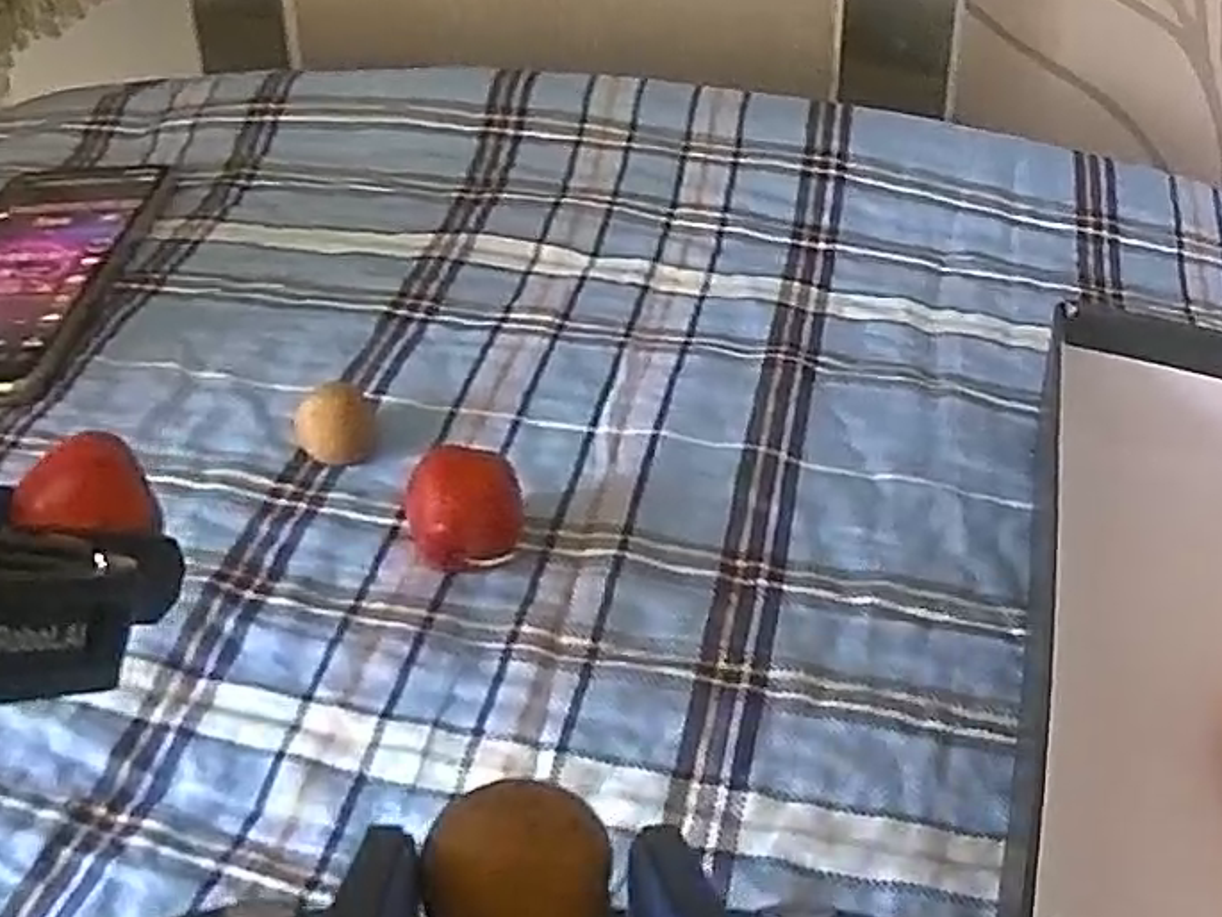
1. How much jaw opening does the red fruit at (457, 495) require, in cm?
roughly 2.9 centimetres
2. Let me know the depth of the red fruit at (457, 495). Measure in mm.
roughly 325 millimetres
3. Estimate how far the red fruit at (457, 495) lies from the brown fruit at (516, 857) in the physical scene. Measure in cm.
roughly 19.3 centimetres
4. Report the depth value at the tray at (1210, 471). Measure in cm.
roughly 34.6 centimetres
